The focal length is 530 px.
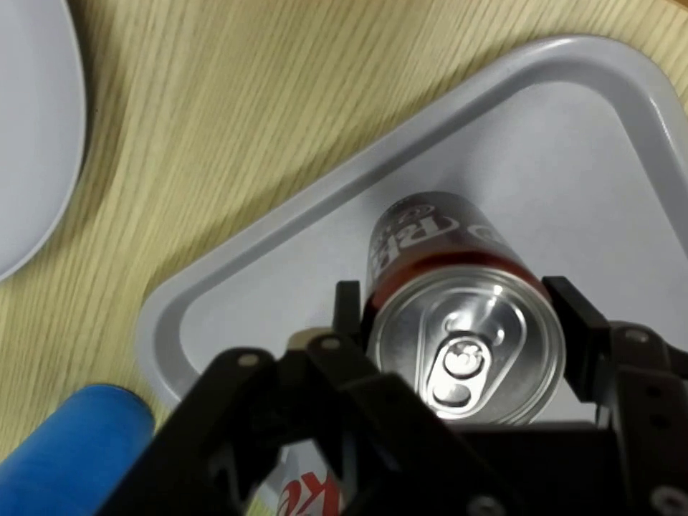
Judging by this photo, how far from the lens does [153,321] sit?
11.27 inches

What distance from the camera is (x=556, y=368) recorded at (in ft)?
0.471

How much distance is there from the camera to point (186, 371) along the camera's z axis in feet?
1.027

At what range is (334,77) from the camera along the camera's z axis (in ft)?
0.815

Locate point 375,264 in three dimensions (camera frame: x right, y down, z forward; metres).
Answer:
(0.011, 0.002, 0.178)

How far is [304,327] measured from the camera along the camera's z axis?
11.83 inches

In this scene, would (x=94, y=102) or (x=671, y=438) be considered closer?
(x=671, y=438)

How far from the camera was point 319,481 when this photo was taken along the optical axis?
0.817ft

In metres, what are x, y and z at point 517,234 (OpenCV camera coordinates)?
(0.090, -0.012, 0.271)

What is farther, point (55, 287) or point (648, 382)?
point (55, 287)

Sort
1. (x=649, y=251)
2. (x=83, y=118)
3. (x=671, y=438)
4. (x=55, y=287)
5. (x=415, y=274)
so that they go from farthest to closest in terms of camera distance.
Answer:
(x=55, y=287)
(x=649, y=251)
(x=83, y=118)
(x=415, y=274)
(x=671, y=438)

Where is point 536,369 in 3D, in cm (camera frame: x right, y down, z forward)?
(5.3, 3.1, 14.4)

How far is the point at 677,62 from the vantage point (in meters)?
0.237

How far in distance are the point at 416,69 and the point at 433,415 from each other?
0.631ft

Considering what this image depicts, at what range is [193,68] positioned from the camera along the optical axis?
9.85 inches

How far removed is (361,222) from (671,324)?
7.10 inches

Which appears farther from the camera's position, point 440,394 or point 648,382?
point 440,394

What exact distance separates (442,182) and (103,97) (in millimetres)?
171

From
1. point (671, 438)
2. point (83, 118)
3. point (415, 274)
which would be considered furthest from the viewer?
point (83, 118)

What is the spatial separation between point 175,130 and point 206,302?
95 millimetres

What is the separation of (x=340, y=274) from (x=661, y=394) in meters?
0.200

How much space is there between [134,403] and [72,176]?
0.145 meters

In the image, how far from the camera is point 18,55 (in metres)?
0.248
